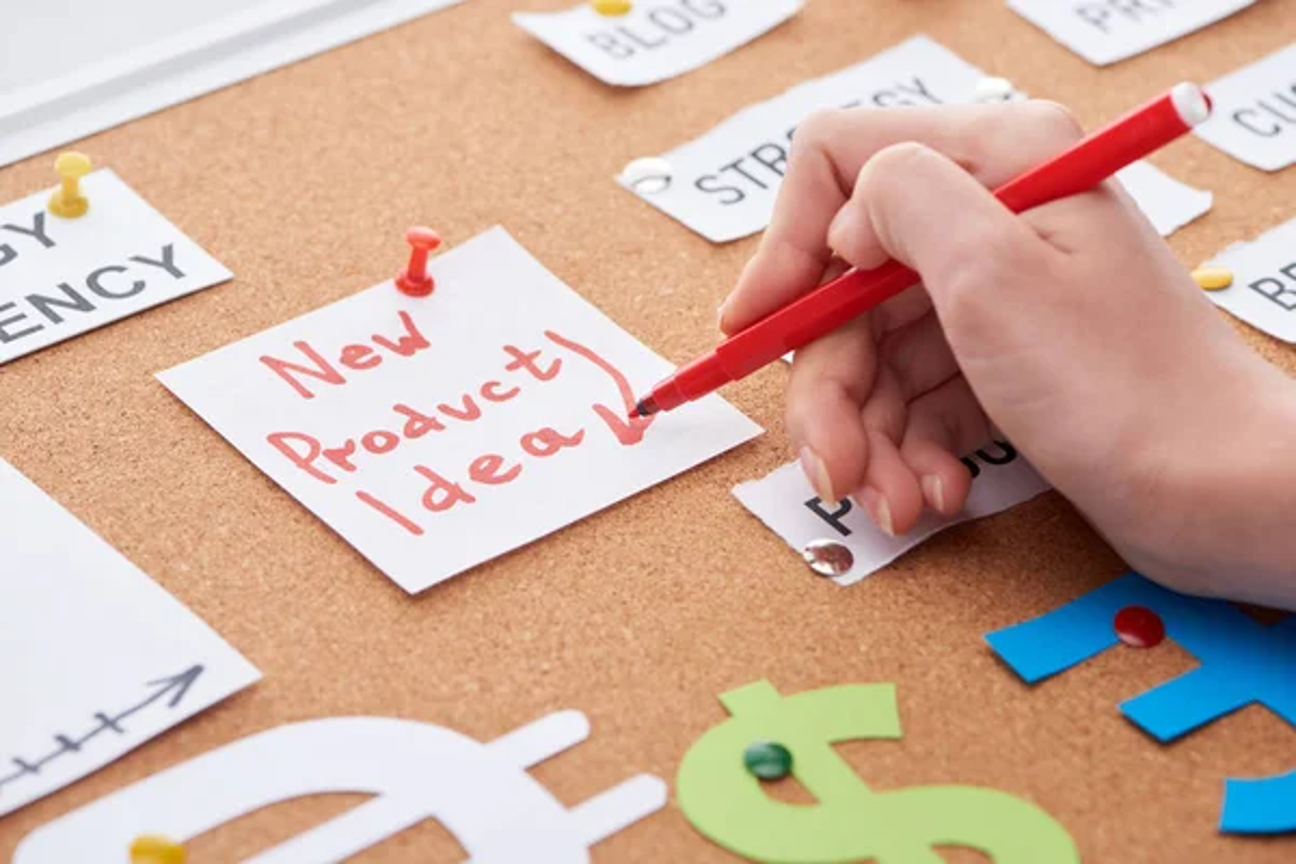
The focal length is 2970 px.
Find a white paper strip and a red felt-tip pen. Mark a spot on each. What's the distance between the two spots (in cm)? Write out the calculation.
White paper strip: at (765, 137), depth ≈ 71.5 cm
Red felt-tip pen: at (895, 275), depth ≈ 58.8 cm
Difference across the image ≈ 4.5 cm
Depth difference = 71.5 − 58.8 = 12.7 cm
Total distance = √(difference across the image² + depth difference²) = √(4.5² + 12.7²) = 13.5 cm
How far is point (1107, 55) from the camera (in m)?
0.749
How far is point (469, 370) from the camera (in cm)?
62.7
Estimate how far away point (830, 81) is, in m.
0.735
